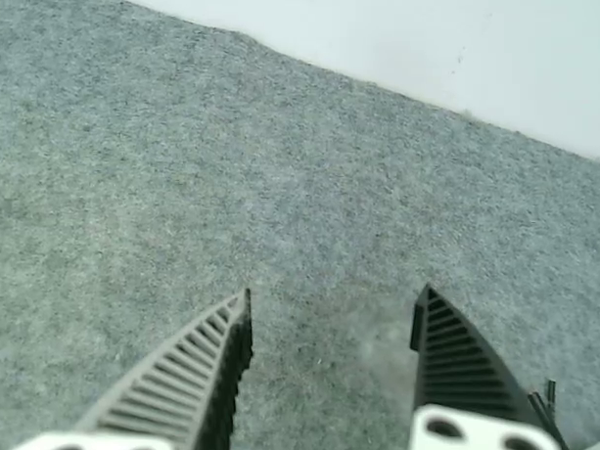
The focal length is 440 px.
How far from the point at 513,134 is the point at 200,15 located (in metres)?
0.26

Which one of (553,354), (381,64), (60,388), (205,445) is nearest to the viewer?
(205,445)

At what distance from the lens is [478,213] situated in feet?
0.98

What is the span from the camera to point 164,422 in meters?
0.08

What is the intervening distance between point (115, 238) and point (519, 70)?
291 millimetres

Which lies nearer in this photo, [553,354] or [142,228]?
[142,228]

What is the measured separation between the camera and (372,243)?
0.873ft

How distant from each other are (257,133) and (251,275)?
4.02 inches

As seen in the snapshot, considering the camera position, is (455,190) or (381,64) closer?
(455,190)

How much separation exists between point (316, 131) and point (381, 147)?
1.86 inches

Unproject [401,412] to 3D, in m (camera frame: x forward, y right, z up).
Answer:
(0.217, 0.050, -0.092)

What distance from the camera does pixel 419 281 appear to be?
26.0 cm

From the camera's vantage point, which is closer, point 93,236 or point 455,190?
point 93,236

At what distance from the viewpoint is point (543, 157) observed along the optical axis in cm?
34.8

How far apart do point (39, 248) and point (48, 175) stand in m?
0.04

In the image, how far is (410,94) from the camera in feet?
1.14

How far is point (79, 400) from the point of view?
187 millimetres

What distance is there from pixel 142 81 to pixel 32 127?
0.238ft

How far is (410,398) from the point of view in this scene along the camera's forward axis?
222 mm

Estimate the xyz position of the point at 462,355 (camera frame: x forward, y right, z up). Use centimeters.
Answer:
(9.7, 3.5, -2.8)

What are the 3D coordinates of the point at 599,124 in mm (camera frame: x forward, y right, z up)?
(337, 228, 76)

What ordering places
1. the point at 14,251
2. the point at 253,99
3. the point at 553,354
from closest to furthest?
the point at 14,251 < the point at 553,354 < the point at 253,99

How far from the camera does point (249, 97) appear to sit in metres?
0.30
